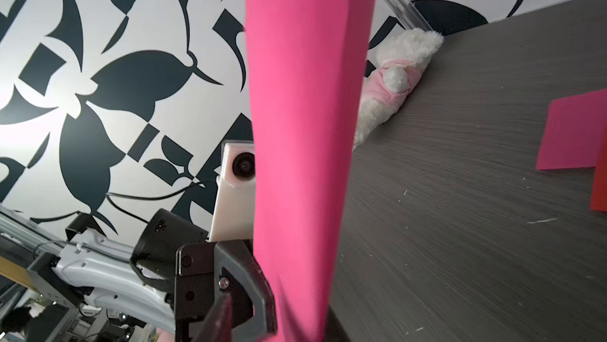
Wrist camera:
The pink paper at (580, 114) lies to the gripper's right.
From the viewpoint of this photo, the pink paper at (580, 114) is 298 mm away.
